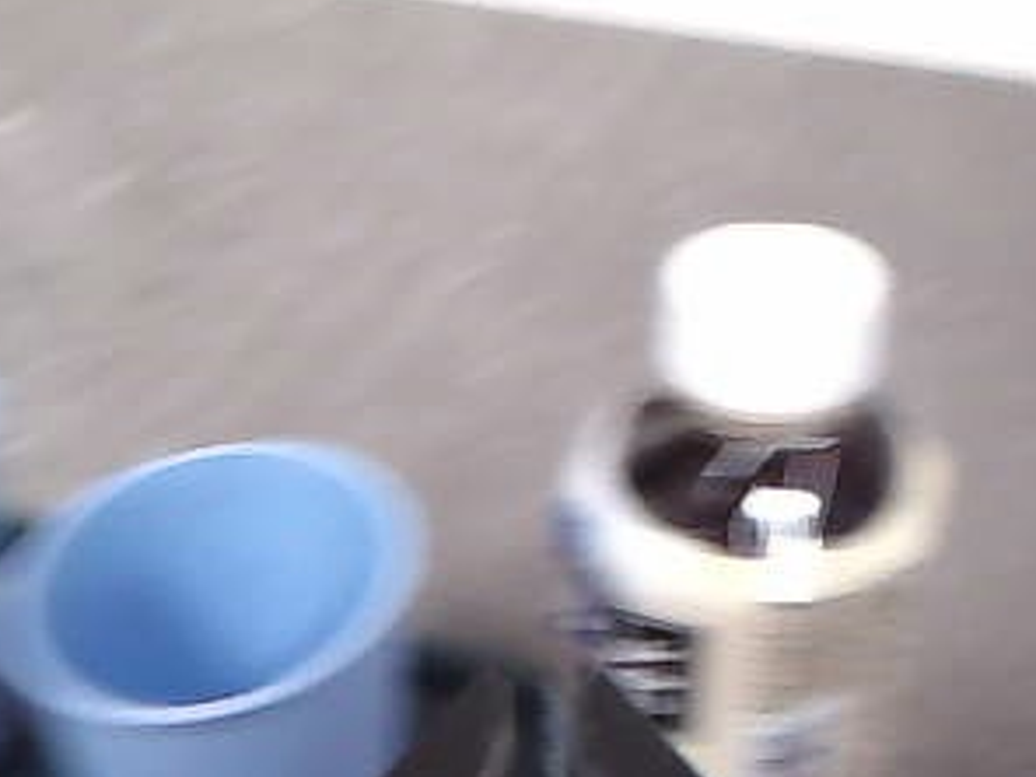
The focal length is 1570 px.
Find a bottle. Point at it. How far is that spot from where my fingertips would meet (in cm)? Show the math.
Where the fingertips would meet: pixel (544, 723), depth ≈ 12.3 cm
Bottle: pixel (750, 509), depth ≈ 24.4 cm
Ahead = object depth − fingertip depth = 24.4 − 12.3 = 12.1 cm
Right of the fingertips ≈ 3.3 cm
Down from the fingertips ≈ -0.4 cm
Straight-line distance = √(ahead² + right² + down²) = √(12.1² + 3.3² + (-0.4)²) = 12.5 cm
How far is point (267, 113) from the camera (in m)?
0.72
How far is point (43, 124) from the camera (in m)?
0.72
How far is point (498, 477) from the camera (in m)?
0.52
